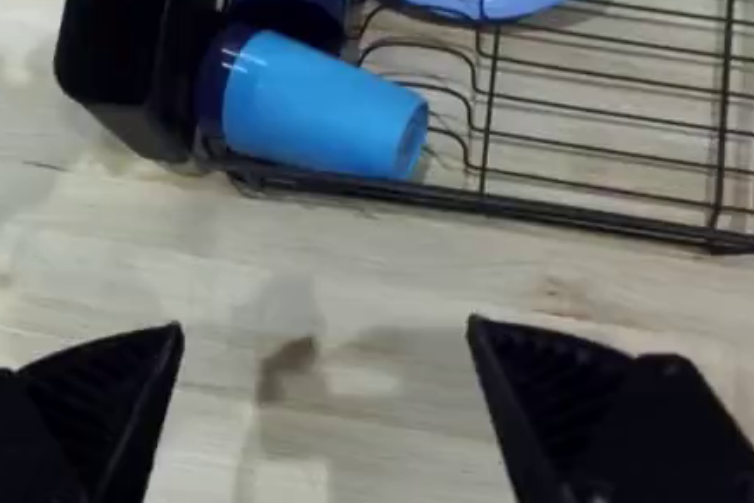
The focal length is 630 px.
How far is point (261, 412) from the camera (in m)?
0.423
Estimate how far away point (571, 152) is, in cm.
44.6
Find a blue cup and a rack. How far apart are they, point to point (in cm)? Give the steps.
Blue cup: at (303, 113), depth ≈ 34.7 cm
Rack: at (630, 108), depth ≈ 45.1 cm
Gap in the image plane ≈ 23.3 cm
Depth gap = 45.1 - 34.7 = 10.4 cm
Distance = sqrt(gap in the image plane^2 + depth gap^2) = sqrt(23.3^2 + 10.4^2) = 25.5 cm
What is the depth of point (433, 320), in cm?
43.1
